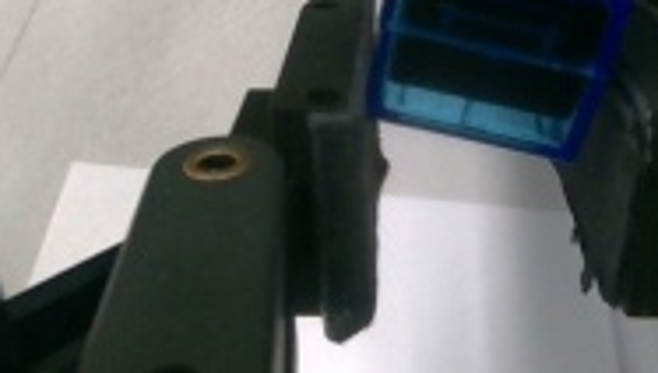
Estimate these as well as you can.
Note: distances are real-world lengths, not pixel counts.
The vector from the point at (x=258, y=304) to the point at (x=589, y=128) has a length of 5.2 cm.
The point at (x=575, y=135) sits 9.4 cm from the camera.
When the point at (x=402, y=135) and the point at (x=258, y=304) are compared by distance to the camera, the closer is the point at (x=258, y=304).
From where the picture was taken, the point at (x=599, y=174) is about 9.3 cm away.
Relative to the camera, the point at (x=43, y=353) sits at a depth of 7.7 cm.
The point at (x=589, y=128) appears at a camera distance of 9.3 cm.
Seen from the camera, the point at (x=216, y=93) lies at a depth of 23.7 cm.
